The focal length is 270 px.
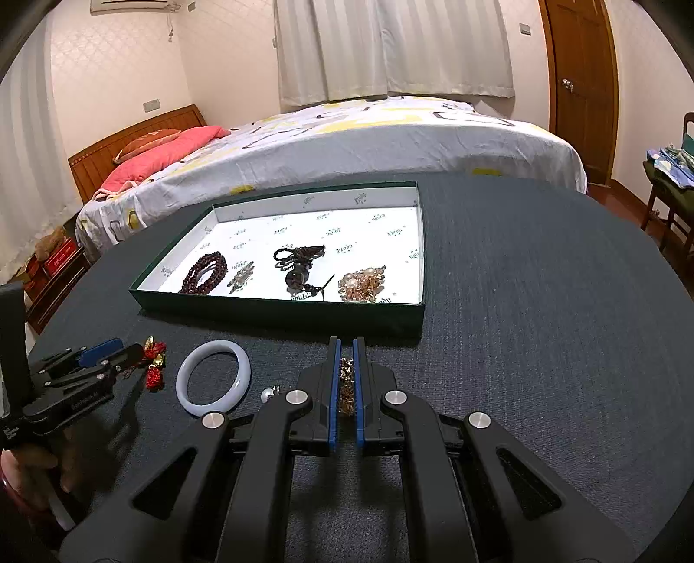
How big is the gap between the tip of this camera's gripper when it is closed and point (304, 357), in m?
0.072

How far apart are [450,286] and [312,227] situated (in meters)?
0.190

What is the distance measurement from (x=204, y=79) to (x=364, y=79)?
1391 mm

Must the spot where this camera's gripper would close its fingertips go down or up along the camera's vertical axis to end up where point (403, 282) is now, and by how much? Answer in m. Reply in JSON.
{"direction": "up", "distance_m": 0.034}

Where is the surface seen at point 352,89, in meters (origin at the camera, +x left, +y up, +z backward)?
(-0.041, 1.292, -1.491)

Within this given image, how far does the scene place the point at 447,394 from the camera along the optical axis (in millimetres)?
149

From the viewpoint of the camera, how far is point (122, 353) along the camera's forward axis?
165 mm

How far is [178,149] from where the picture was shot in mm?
1144

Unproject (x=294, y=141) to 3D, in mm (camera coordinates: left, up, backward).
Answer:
(119, 316, -548)

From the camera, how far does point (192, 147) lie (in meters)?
1.221

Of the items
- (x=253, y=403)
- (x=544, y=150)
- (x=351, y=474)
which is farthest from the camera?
(x=544, y=150)

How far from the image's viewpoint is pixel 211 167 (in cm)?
61.9

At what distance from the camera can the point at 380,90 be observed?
57.52 inches

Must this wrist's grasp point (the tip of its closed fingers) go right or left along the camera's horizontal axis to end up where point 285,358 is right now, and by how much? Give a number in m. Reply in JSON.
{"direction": "left", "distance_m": 0.047}

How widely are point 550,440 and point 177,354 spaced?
0.301 meters

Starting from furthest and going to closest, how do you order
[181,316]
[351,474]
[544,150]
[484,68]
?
[484,68] → [544,150] → [181,316] → [351,474]

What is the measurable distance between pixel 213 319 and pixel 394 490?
210 millimetres

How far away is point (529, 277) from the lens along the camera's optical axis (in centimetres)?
21.0

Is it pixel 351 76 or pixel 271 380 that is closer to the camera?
pixel 271 380

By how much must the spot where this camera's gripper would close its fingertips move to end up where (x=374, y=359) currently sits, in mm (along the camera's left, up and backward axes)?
(-18, -19, -50)

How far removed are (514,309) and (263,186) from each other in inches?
23.18

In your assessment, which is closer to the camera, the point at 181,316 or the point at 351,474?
the point at 351,474

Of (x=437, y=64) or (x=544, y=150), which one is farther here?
(x=437, y=64)

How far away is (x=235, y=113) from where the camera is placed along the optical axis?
1.773 meters

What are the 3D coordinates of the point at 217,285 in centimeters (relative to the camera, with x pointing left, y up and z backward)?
(14.5, -0.7, -27.6)

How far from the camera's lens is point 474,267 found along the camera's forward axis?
9.21 inches

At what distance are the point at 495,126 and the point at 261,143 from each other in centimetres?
60.8
